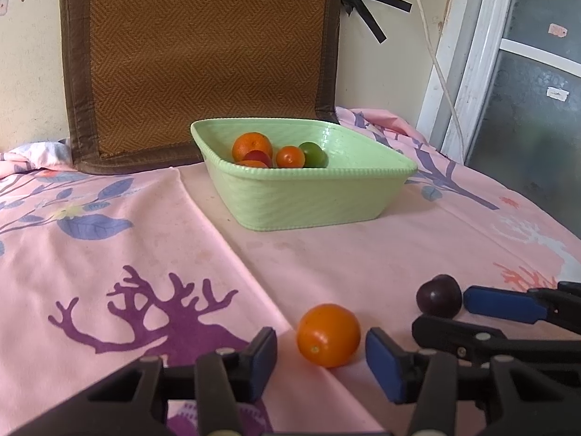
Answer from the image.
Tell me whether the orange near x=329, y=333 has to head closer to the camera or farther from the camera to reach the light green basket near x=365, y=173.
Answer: farther
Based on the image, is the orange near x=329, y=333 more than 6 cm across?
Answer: no
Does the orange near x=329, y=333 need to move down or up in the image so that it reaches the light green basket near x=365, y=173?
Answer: up
